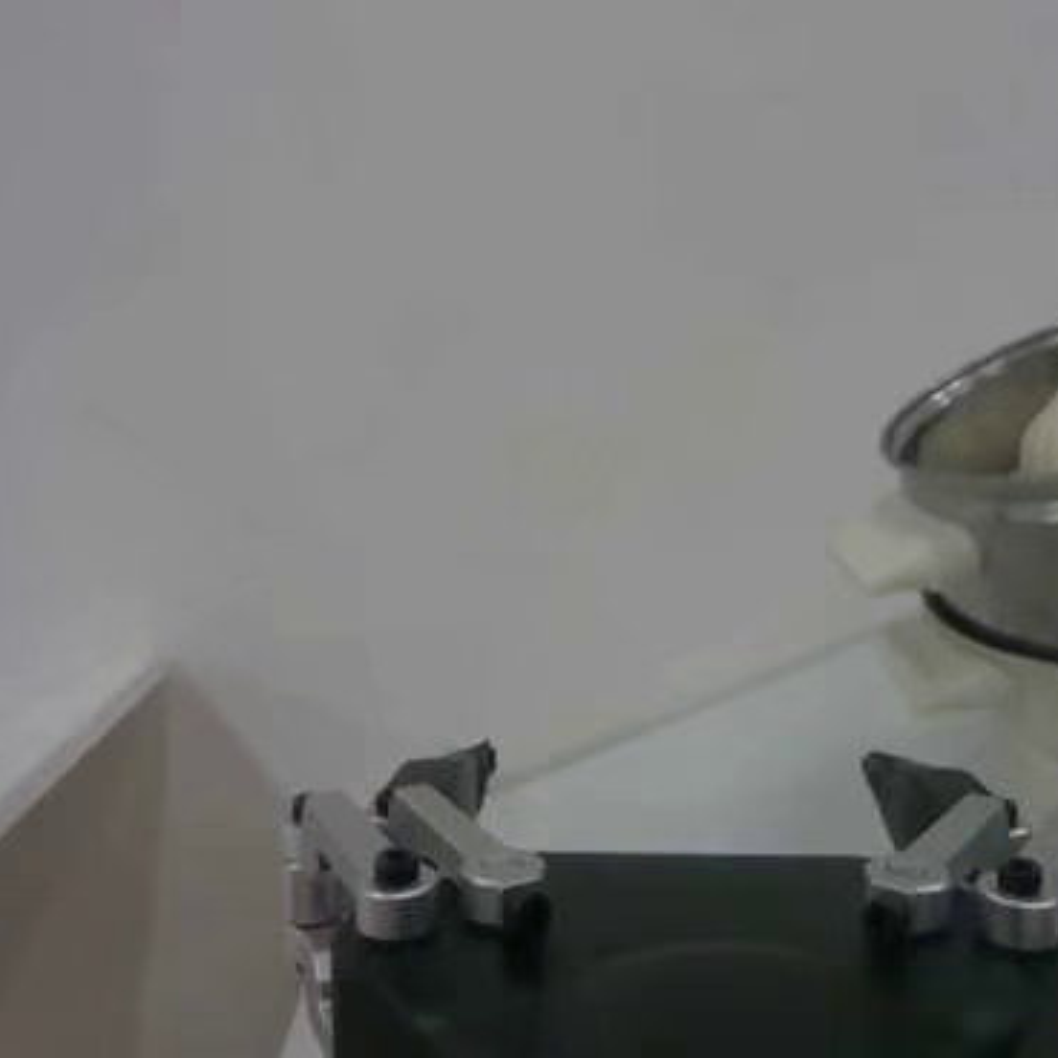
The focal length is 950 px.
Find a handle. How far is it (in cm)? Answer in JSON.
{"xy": [901, 550], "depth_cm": 38.7}
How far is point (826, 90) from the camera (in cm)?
65.5
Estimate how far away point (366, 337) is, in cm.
66.9
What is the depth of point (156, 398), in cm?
66.7
